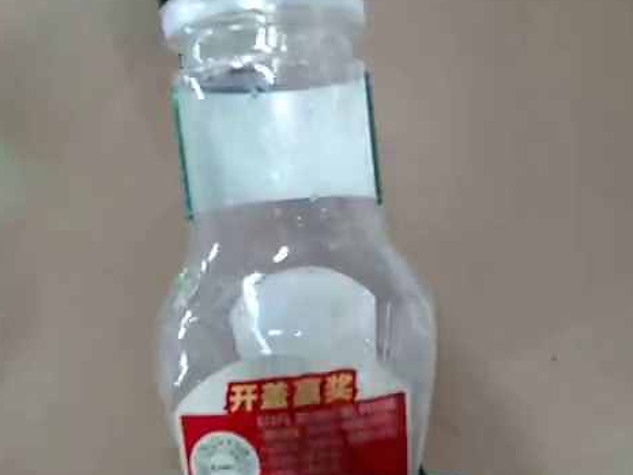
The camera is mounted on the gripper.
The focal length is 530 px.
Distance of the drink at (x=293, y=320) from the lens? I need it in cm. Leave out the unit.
9.5
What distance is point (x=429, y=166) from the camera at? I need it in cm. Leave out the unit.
54.6
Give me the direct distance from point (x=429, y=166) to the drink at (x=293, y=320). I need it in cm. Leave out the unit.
47.6
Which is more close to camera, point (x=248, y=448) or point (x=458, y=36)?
point (x=248, y=448)
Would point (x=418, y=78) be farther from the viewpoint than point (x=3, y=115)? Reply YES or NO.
NO
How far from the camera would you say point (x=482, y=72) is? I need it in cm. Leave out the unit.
56.4
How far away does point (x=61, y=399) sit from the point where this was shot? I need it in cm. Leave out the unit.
61.9
